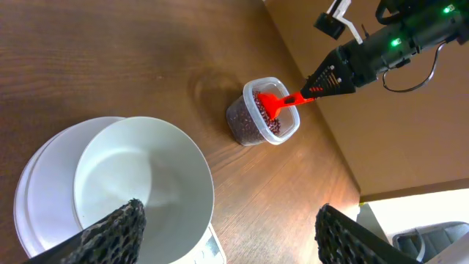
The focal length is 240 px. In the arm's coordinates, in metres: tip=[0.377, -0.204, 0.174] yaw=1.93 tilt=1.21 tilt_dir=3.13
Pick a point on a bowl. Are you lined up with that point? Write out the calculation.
Bowl: pixel (139, 182)
Spot straight below the gripper: (86, 258)
Offset right in the picture ≈ 0.015 m
Offset up in the picture ≈ 0.063 m
Picture right, in the arm's axes = (cos(yaw), sin(yaw)) = (cos(1.93), sin(1.93)) = (-0.352, 0.936)
Picture up, in the arm's axes = (-sin(yaw), cos(yaw)) = (-0.936, -0.352)
Move = offset right * picture right + offset up * picture up = 0.015 * (-0.352, 0.936) + 0.063 * (-0.936, -0.352) = (-0.064, -0.008) m
New position = tip + move = (0.377, -0.204) + (-0.064, -0.008) = (0.313, -0.212) m
Distance to move = sqrt((-0.064)^2 + (-0.008)^2) = 0.064 m
Lined up (within 0.02 m)? 0.064 >= 0.02, so no
